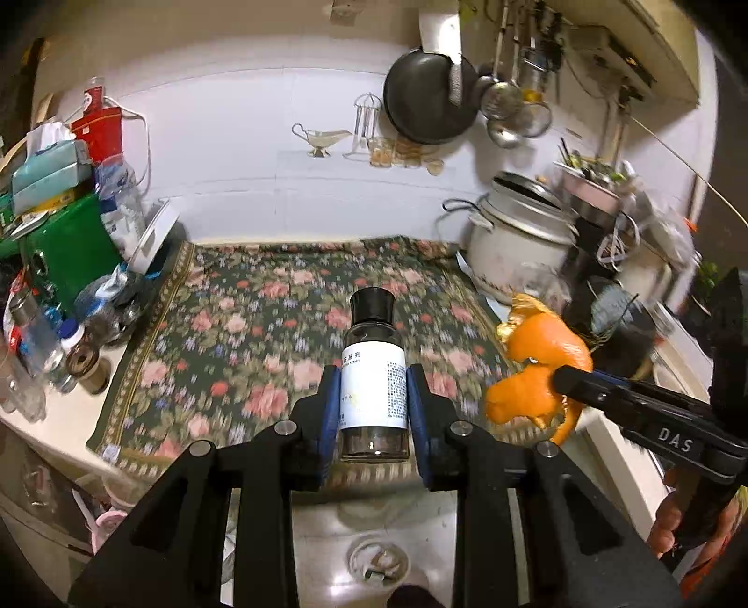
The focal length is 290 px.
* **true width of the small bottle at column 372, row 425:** 2.5 centimeters
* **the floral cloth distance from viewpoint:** 47.9 centimeters
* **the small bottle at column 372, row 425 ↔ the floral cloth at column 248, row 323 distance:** 44.2 centimeters
